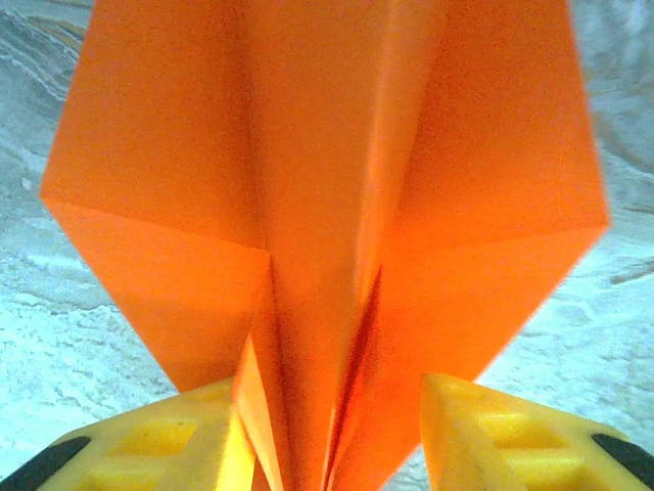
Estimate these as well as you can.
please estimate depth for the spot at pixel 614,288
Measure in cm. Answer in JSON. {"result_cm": 12.3}
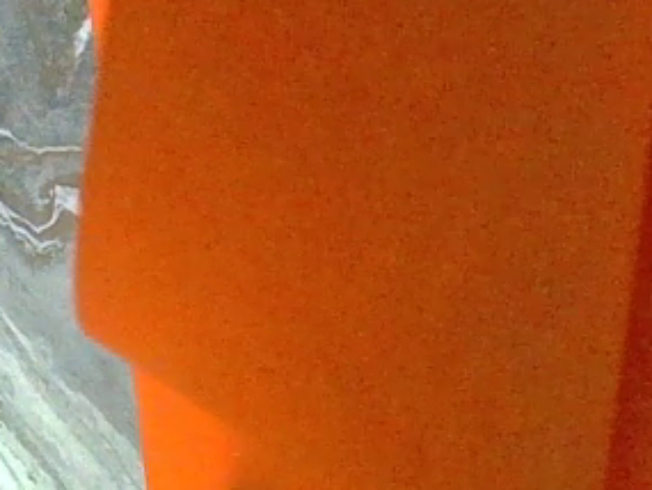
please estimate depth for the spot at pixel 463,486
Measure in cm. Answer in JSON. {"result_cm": 7.2}
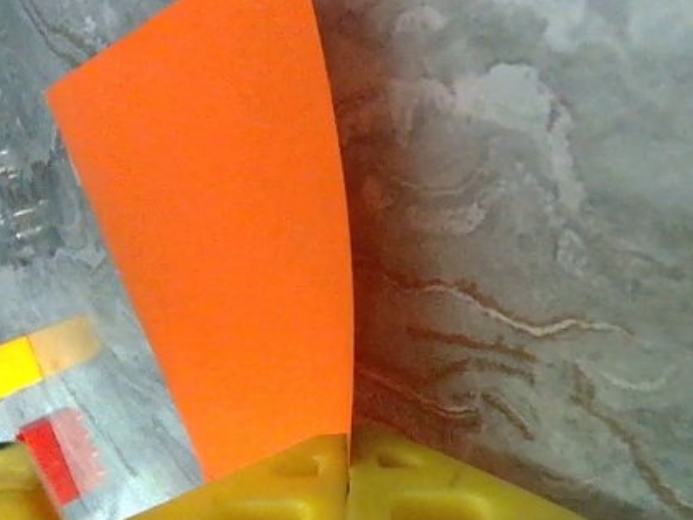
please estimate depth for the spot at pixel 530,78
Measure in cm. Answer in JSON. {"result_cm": 6.4}
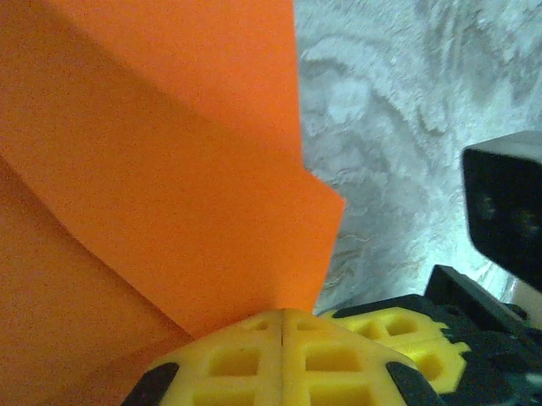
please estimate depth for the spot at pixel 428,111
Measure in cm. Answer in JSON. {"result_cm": 15.9}
